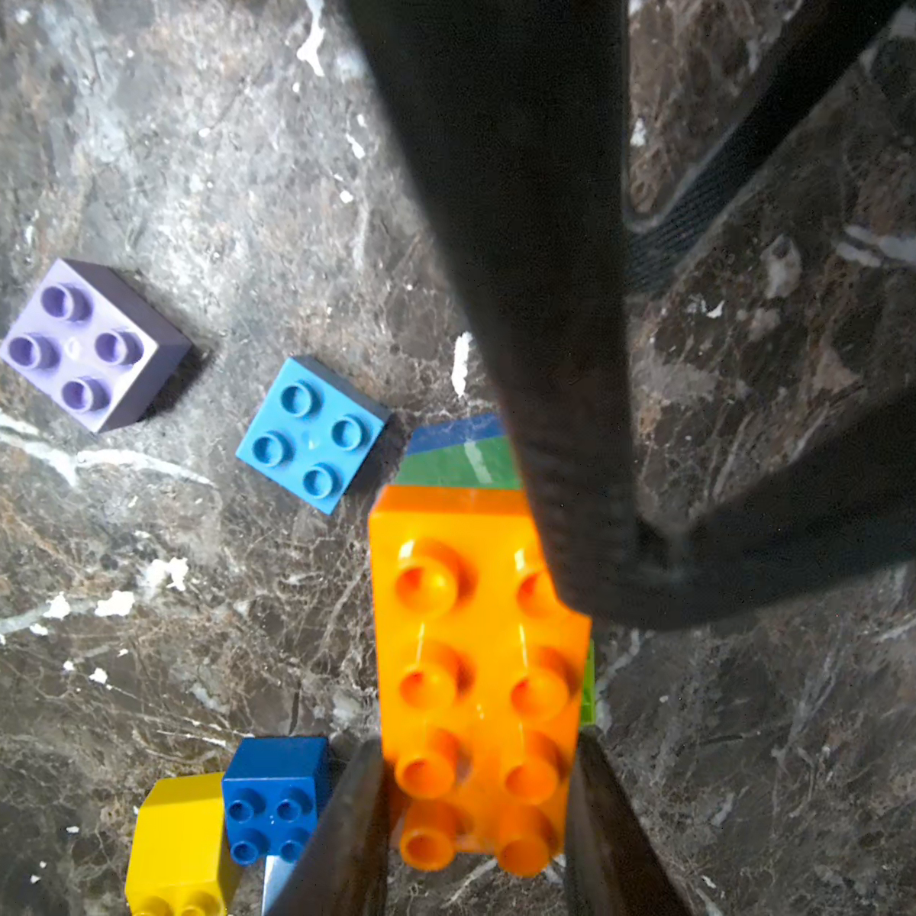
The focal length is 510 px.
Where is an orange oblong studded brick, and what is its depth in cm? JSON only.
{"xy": [482, 640], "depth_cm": 7.3}
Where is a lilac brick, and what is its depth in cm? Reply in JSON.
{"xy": [89, 341], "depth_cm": 14.0}
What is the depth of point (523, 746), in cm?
7.8
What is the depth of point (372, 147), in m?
0.148
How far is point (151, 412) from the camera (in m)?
0.164
